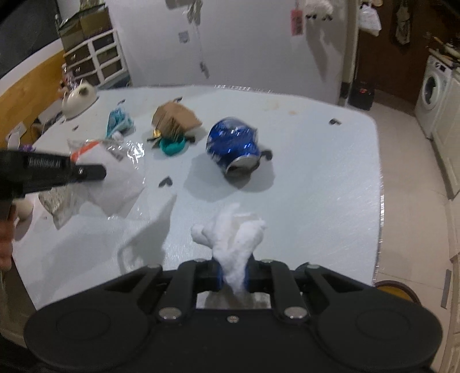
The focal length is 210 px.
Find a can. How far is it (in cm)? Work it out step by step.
Pixel: (232, 147)
Edges: (206, 146), (257, 144)
Apparent size = √((257 − 206)² + (146 − 144)²) = 51 px
Physical size ≈ 7.9 cm
Distance = focal length × physical size ÷ apparent size = 210 × 7.9 ÷ 51 = 32.5 cm
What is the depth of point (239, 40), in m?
0.67
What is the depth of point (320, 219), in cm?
27.5
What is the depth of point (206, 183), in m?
0.34
